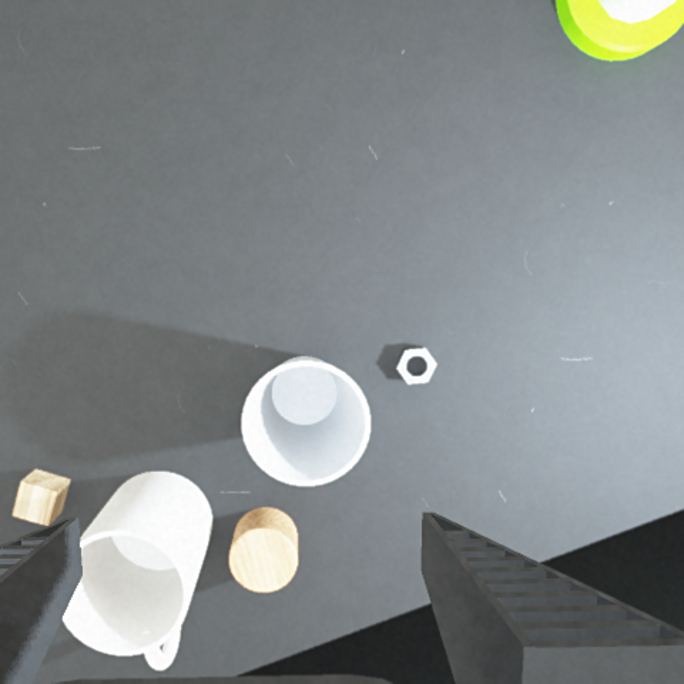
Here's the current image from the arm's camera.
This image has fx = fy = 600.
Find the distance between the cup at (305, 422) and the camera. In centimetres, please. Return JSON.
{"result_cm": 46.5}

Check whether the mug at (137, 573) sits less than 10 centimeters away from the jaw tips. Return JSON.
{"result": false}

Based on this wrist cam shot, is the cube left of where the TCP is now? Return JSON.
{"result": true}

Please report the left/right offset of the cup at (305, 422) from the gripper. In centimetres, please. Return JSON. Use signs: + is left.
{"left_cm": -2.3}

